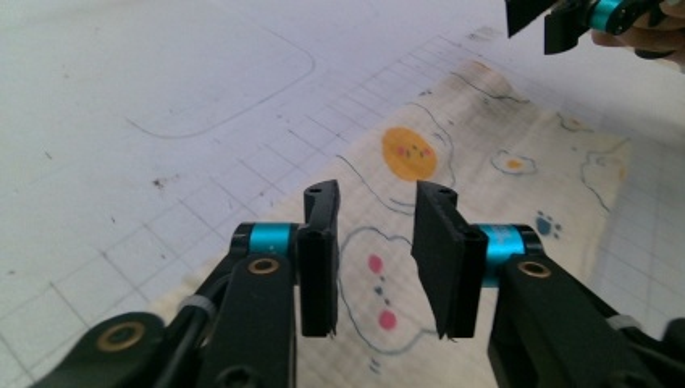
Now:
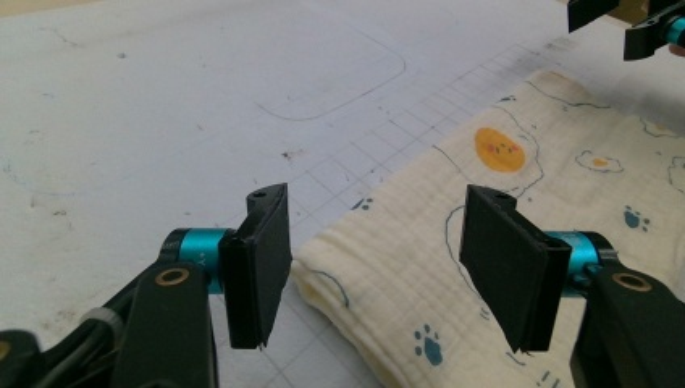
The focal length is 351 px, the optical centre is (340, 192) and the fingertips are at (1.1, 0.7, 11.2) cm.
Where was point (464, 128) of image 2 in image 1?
[373, 131]
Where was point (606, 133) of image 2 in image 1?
[524, 129]
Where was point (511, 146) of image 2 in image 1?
[423, 148]
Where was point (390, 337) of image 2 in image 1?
out of view
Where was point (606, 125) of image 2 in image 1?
[525, 120]
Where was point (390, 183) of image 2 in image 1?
[282, 205]
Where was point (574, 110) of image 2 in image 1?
[494, 103]
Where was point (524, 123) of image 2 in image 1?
[440, 119]
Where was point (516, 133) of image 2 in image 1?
[430, 131]
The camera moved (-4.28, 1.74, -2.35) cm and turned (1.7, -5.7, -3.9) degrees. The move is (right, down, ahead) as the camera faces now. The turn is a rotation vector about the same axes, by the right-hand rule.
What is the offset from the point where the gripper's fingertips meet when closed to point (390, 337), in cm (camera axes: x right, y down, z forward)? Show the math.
Match in image 1: out of view, so can't triangulate
Depth by eye ≈ 13.6 cm
Right of the camera = (x − centre x) × depth ÷ focal length = (390 − 340) × 13.6 ÷ 351 = 1.9 cm
Down from the camera = (y − centre y) × depth ÷ focal length = (337 − 192) × 13.6 ÷ 351 = 5.6 cm
Offset = (right, down, depth) − fingertips = (1.9, 5.6, 13.6) − (1.1, 0.7, 11.2) = (0.8, 4.9, 2.4) cm
Between the fingers? no
